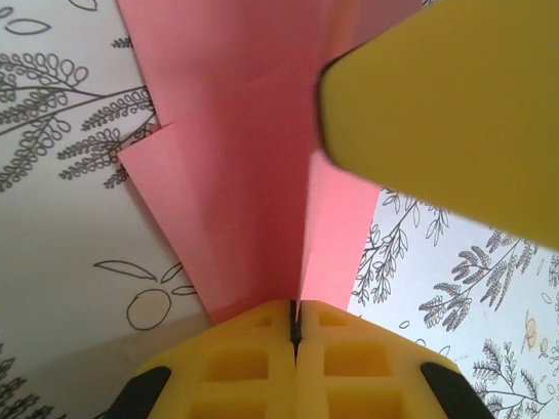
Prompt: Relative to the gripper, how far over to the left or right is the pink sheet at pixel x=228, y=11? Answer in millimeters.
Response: Left 15mm

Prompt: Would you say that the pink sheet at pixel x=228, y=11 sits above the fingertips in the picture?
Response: Yes

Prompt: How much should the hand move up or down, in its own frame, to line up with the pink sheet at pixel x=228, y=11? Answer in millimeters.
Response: Up 66mm

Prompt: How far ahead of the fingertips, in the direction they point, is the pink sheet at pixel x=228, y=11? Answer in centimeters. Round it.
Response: 2cm

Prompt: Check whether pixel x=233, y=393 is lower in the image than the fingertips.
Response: Yes

